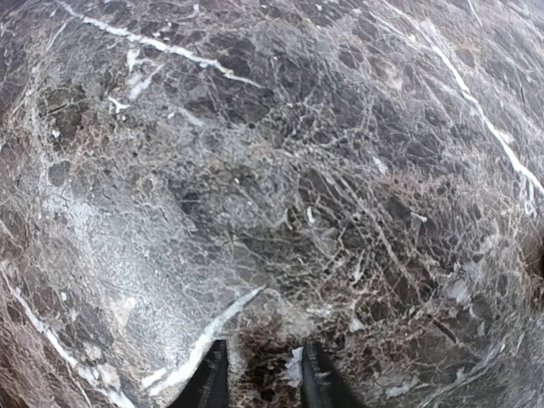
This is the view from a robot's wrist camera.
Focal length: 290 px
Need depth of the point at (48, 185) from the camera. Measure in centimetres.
About 13.3cm from the camera.

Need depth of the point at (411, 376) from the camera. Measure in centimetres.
About 9.9cm from the camera.

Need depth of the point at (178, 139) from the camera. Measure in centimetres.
About 13.4cm from the camera.

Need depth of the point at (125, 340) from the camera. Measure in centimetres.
About 11.0cm from the camera.

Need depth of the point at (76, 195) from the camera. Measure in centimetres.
About 13.0cm from the camera.

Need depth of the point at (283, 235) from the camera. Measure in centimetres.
About 11.9cm from the camera.

